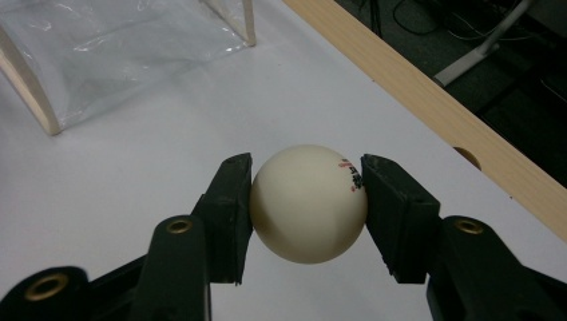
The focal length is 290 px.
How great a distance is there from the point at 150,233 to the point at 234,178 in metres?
0.197

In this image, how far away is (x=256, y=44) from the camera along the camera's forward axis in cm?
36.9

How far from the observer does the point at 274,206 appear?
0.286 feet

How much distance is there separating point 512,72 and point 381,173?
5.625 ft

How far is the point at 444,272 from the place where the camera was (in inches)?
2.67

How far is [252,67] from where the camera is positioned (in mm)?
349

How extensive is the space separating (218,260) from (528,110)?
1.607 metres

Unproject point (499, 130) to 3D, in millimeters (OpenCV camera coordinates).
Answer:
(881, -124, 1168)

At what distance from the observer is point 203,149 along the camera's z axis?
0.291 metres

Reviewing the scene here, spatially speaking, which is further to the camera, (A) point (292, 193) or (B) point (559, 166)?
(B) point (559, 166)

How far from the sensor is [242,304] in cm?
23.2

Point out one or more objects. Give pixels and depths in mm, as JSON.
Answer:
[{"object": "ping-pong ball", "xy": [308, 202], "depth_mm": 85}]

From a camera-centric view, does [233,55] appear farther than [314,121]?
Yes

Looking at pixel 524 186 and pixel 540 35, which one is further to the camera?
pixel 540 35

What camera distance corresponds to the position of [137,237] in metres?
0.245

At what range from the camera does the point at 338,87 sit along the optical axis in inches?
13.80

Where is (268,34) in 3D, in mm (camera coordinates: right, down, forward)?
(-19, -167, 381)

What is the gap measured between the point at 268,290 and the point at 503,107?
141.3 cm
